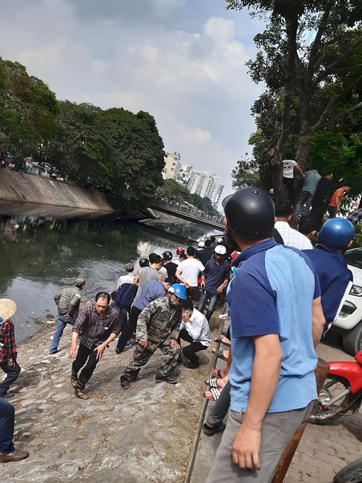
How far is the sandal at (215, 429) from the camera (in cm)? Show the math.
Endpoints: (202, 428), (225, 428)
True size ≈ 25.0 cm
Size in the image = 225 - 202 = 23 px
Focal length ≈ 360 px
Distance = focal length · true size / size in the image = 360 · 25.0 / 23 = 391.3 cm
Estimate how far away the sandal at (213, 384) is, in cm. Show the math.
Endpoints: (204, 381), (222, 387)
True size ≈ 21.6 cm
Size in the image = √((222 - 204)² + (387 - 381)²) = 19 px
Distance = focal length · true size / size in the image = 360 · 21.6 / 19 = 409.3 cm
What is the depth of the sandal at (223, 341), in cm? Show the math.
Endpoints: (214, 339), (230, 343)
True size ≈ 28.7 cm
Size in the image = √((230 - 214)² + (343 - 339)²) = 16 px
Distance = focal length · true size / size in the image = 360 · 28.7 / 16 = 645.8 cm
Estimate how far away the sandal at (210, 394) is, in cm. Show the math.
Endpoints: (202, 394), (220, 394)
True size ≈ 19.5 cm
Size in the image = 220 - 202 = 18 px
Distance = focal length · true size / size in the image = 360 · 19.5 / 18 = 390.0 cm
